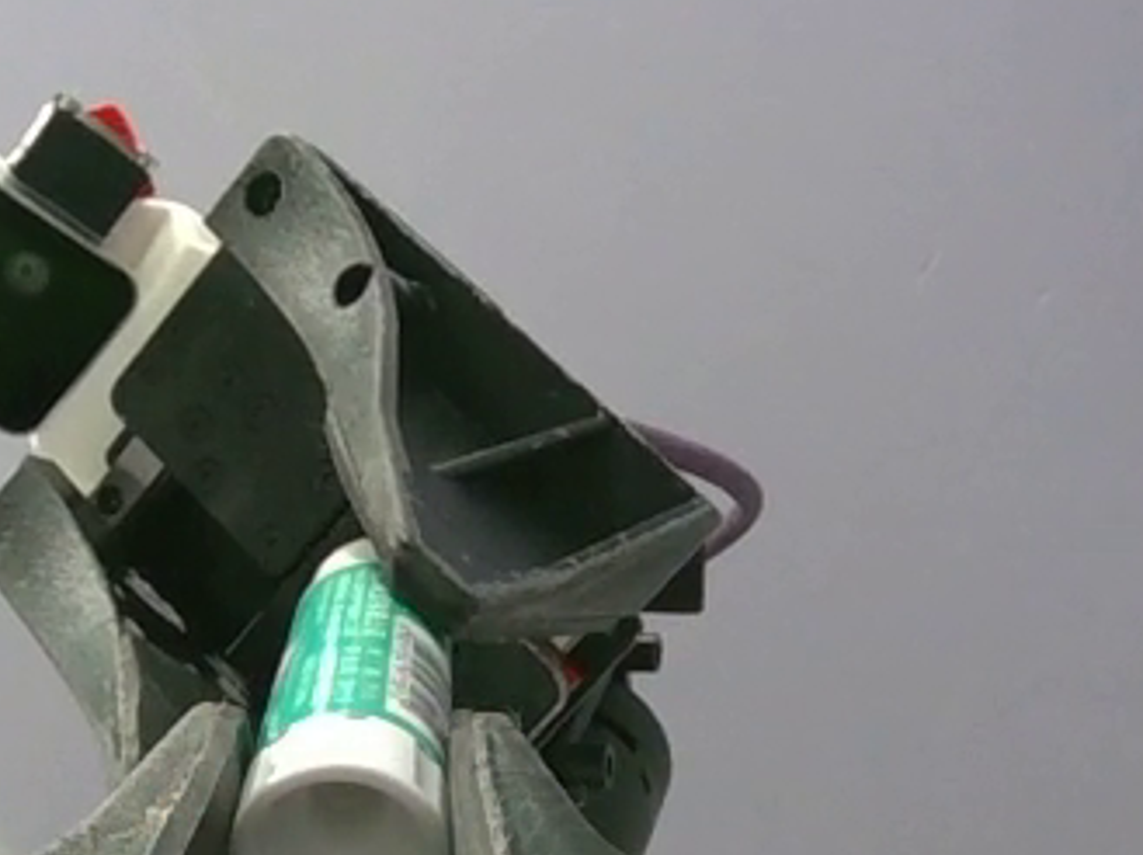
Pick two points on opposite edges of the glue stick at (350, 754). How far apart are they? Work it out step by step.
Physical size ≈ 1.6 cm
Endpoints: (258, 754), (442, 754)
Size in the image = 442 − 258 = 184 px
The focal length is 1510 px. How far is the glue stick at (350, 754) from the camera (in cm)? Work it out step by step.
Distance = focal length × physical size / size in the image = 1510 × 1.6 / 184 = 13.1 cm
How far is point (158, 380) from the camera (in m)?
0.279
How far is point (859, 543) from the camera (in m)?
0.702
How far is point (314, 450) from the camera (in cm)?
26.3
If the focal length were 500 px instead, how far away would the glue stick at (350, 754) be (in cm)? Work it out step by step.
Distance = focal length × physical size / size in the image = 500 × 1.6 / 184 = 4.3 cm
